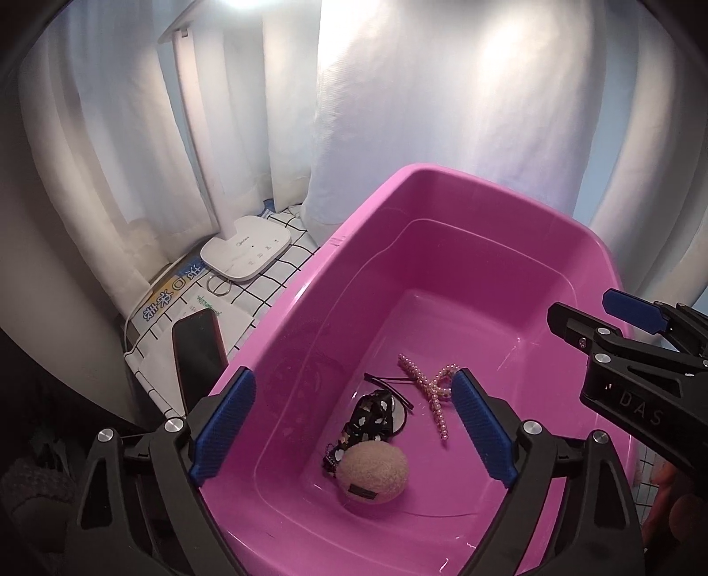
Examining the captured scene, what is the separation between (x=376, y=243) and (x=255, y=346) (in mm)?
138

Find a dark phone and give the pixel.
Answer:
(197, 350)

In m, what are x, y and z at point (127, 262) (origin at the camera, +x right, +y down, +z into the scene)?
(-0.382, -0.059, 0.337)

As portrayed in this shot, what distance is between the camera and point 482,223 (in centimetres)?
26.9

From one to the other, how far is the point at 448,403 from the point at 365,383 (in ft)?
0.330

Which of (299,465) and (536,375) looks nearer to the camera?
(299,465)

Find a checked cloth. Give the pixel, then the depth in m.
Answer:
[274, 284], 0.413 m

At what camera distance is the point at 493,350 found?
32.6 centimetres

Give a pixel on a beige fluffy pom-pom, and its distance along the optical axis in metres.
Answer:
(374, 472), 0.196 metres

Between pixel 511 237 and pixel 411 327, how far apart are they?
0.553 ft

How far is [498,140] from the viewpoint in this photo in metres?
0.229

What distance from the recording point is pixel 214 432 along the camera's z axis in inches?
2.82

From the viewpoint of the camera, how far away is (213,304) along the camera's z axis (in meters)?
0.389

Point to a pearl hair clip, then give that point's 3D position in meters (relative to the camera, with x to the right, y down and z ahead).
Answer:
(427, 390), at (0.083, 0.105, 0.286)

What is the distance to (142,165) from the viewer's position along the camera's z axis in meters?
0.292

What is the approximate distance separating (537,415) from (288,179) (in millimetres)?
535

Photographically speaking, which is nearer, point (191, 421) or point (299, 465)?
point (191, 421)

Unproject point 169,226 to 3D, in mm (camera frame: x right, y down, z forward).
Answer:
(-333, -129, 396)

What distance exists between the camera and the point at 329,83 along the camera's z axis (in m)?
0.225

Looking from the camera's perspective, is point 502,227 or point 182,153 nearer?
point 502,227

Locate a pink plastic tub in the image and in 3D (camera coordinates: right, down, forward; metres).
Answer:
(442, 190), at (0.096, -0.116, 0.267)

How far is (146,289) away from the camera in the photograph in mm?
390
